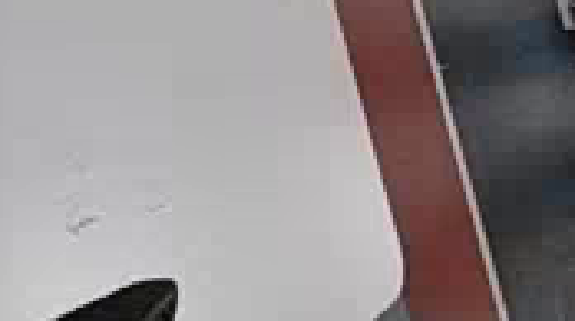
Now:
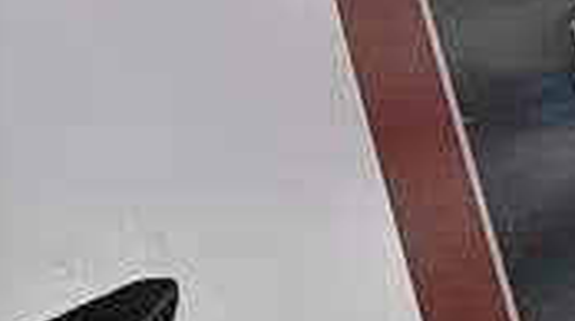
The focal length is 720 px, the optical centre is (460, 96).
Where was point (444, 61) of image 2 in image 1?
[422, 7]
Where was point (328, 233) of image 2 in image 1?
[310, 148]
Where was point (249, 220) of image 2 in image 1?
[236, 130]
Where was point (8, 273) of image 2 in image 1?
[23, 158]
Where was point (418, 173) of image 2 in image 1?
[395, 118]
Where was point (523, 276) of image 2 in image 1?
[498, 220]
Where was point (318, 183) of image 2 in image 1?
[300, 102]
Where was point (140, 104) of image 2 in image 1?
[135, 17]
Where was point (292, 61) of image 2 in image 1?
out of view
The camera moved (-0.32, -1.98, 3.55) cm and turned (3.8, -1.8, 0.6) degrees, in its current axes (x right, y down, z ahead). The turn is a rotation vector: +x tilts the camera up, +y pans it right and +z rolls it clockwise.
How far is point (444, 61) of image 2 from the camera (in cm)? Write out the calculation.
Same point in image 1: (422, 7)
Lens distortion: small
Without the rotation = (422, 7) rotated by (-3.8, 1.8, -0.6) degrees = (444, 56)
Disparity in y = 56 − 61 = -5 px, too small to triangulate
Estimated depth ≈ 329.0 cm
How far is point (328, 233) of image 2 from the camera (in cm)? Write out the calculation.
Same point in image 1: (310, 148)
Lens distortion: small
Without the rotation = (310, 148) rotated by (-3.8, 1.8, -0.6) degrees = (333, 197)
Disparity in y = 197 − 233 = -36 px
Pixels from centre = 197 − 96 = 101 px
Depth = (focal length × move down − pixels from centre × move ahead) ÷ disparity = (720 × (-1.98) − 101 × 3.55) ÷ (-36) = (-1425.6 − 358.55) ÷ (-36) = -1784.15 ÷ (-36) = 49.6 cm
